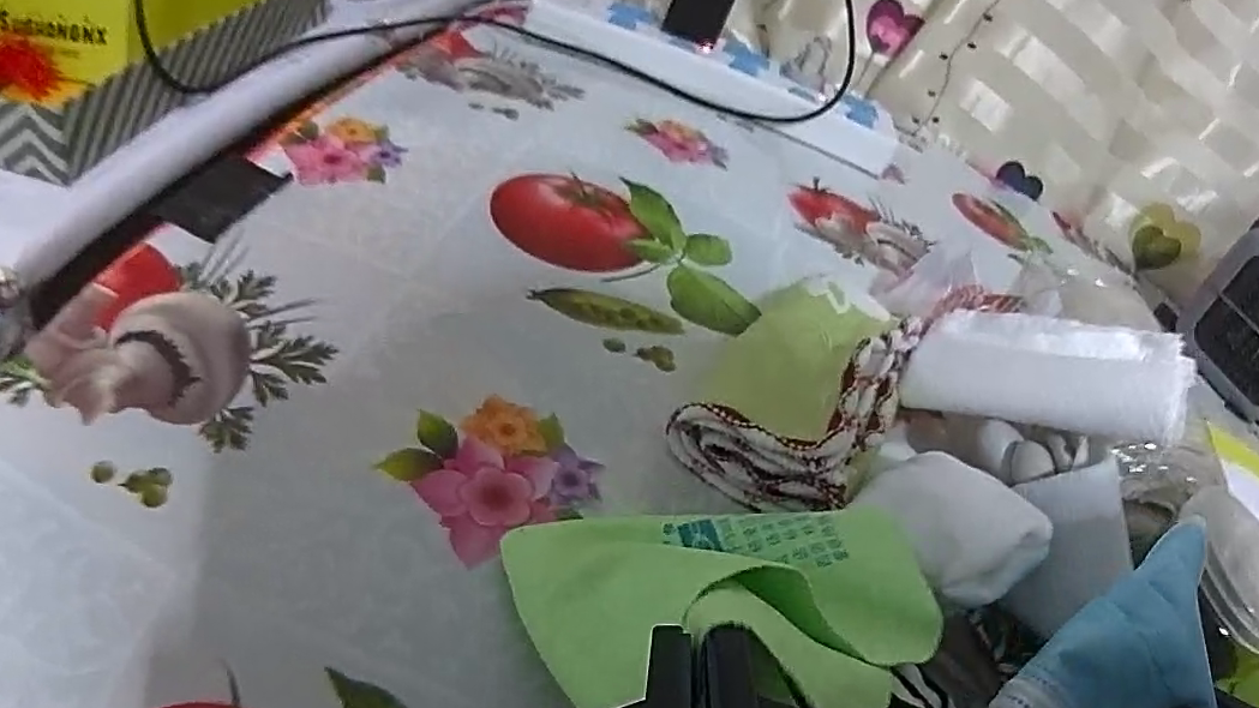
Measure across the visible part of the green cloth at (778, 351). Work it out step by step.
Real size ≈ 3.6 cm
Edge pixels: (742, 331), (840, 387)
Size in pixels = √((840 − 742)² + (387 − 331)²) = 113 px
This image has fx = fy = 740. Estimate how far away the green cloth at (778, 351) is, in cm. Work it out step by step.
Depth = focal length × real size ÷ size in pixels = 740 × 3.6 ÷ 113 = 23.6 cm
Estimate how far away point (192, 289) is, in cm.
19.5
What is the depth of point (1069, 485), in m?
0.21
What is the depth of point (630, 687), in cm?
14.7
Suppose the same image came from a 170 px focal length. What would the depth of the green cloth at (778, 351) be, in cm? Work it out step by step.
Depth = focal length × real size ÷ size in pixels = 170 × 3.6 ÷ 113 = 5.4 cm
